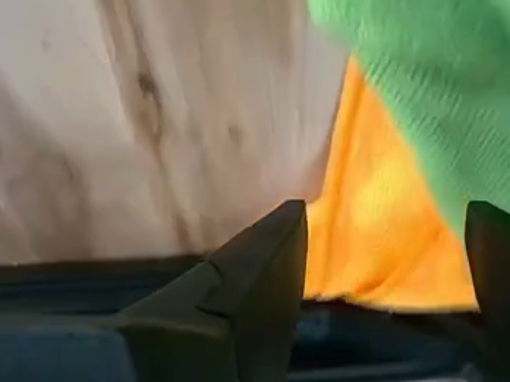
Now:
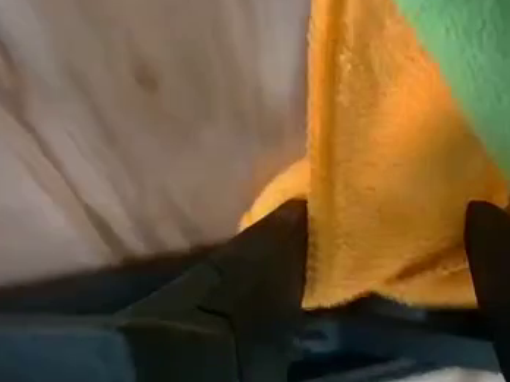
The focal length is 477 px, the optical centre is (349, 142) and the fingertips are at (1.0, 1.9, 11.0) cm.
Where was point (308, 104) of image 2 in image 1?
[328, 164]
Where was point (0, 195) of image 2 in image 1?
[128, 197]
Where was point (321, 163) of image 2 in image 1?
[331, 204]
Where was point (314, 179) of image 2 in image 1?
[325, 214]
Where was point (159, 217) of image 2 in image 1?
[218, 225]
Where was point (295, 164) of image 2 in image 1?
[316, 202]
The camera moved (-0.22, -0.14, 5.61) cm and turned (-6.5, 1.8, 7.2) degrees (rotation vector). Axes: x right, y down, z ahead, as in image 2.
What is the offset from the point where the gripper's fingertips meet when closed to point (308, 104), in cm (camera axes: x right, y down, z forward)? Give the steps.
Match in image 1: (328, 164)
Lens distortion: small
Without the rotation = (328, 164) rotated by (6.5, -1.8, -7.2) degrees = (312, 113)
Disparity in y = 113 - 104 = 9 px, too small to triangulate
Depth by eye ≈ 9.8 cm
Right of the camera = (x - centre x) · depth / focal length = (308 - 349) · 9.8 / 477 = -0.8 cm
Down from the camera = (y - centre y) · depth / focal length = (104 - 142) · 9.8 / 477 = -0.8 cm
From the fingertips = (right, down, depth) - fingertips = (-0.8, -0.8, 9.8) - (1.0, 1.9, 11.0) = (-1.8, -2.7, -1.2) cm
Between the fingers? no
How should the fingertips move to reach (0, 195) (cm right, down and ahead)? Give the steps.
Match in image 1: (128, 197)
Lens distortion: small
Without the rotation = (128, 197) rotated by (6.5, -1.8, -7.2) degrees = (117, 171)
Disparity in x = 117 - 0 = 117 px
Pixels from centre = 117 - 349 = -232 px
Depth = (focal length · move right - pixels from centre · move ahead) / disparity = (477 · (-0.22) - (-232) · 5.61) / 117 = (-104.94 - (-1301.52)) / 117 = 1196.58 / 117 = 10.2 cm
Right of the camera = (x - centre x) · depth / focal length = (0 - 349) · 10.2 / 477 = -7.5 cm
Down from the camera = (y - centre y) · depth / focal length = (195 - 142) · 10.2 / 477 = 1.1 cm
From the fingertips = (right, down, depth) - fingertips = (-7.5, 1.1, 10.2) - (1.0, 1.9, 11.0) = (-8.5, -0.8, -0.8) cm
Between the fingers? no
